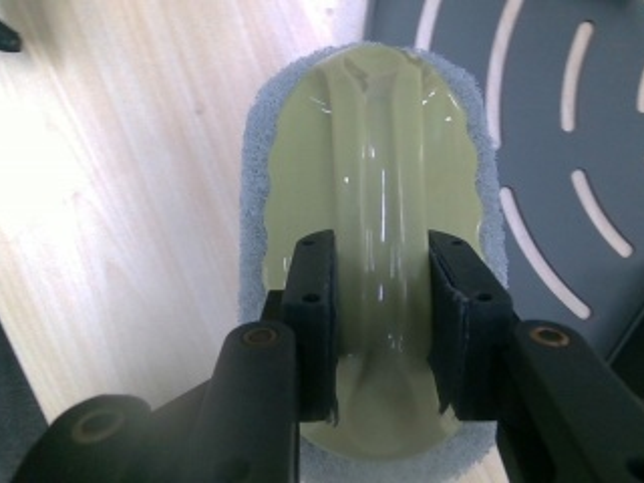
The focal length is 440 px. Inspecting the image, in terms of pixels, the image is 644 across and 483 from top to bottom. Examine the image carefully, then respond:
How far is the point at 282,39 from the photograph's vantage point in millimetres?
229

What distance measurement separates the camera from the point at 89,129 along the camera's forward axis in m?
0.241

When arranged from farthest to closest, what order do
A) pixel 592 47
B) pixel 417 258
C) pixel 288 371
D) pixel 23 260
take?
pixel 23 260 → pixel 592 47 → pixel 417 258 → pixel 288 371

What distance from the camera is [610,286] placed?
0.232 m

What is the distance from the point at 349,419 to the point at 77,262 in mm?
214

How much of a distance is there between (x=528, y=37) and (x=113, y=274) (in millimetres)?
257

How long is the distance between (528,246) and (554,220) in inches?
0.77

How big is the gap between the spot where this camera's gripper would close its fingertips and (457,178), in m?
0.032

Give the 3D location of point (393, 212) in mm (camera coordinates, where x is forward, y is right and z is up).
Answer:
(89, 15, 6)

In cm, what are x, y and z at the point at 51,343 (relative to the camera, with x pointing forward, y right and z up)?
(25.5, -15.5, -5.8)

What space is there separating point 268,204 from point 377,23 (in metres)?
0.156

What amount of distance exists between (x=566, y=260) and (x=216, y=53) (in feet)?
0.715

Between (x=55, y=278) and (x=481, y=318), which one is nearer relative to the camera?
(x=481, y=318)

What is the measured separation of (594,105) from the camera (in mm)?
223

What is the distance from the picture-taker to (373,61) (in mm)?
91

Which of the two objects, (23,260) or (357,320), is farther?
(23,260)

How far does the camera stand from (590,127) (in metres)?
0.224

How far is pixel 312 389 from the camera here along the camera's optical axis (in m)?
0.080

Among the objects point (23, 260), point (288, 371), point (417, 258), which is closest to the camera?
point (288, 371)

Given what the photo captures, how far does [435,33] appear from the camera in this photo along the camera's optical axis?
0.734ft

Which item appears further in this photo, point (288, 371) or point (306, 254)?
point (306, 254)

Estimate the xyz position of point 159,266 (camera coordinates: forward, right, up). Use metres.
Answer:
(0.247, -0.090, -0.014)

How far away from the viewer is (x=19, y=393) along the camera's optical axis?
33.8cm

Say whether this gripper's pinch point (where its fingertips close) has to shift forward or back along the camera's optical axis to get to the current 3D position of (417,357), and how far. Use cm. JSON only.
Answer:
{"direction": "back", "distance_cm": 2.2}

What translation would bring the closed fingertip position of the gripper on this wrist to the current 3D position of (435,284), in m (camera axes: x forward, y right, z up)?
(-0.025, 0.009, -0.002)

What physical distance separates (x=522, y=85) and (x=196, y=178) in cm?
18.0

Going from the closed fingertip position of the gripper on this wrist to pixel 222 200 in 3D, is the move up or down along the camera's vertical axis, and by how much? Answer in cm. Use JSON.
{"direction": "up", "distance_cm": 2.9}
